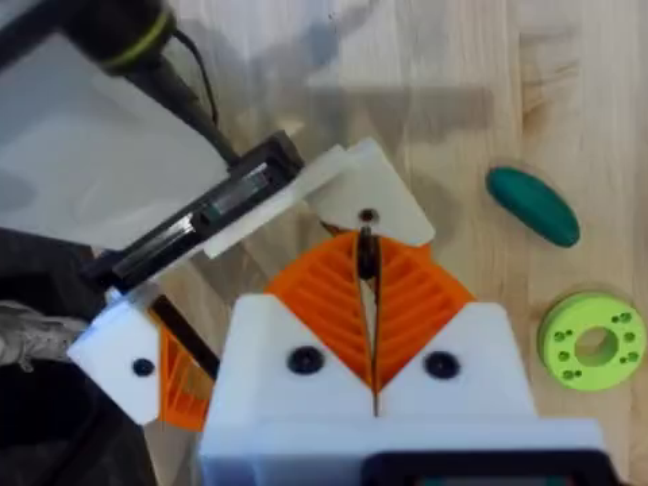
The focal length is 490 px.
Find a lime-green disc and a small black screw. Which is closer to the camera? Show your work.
Lime-green disc: at (593, 370), depth ≈ 42.6 cm
Small black screw: at (304, 363), depth ≈ 13.8 cm
Compare the depths: 13.8 < 42.6
Closer to the camera: small black screw
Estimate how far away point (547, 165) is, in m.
0.400
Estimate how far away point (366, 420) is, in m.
0.119
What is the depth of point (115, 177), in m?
0.163
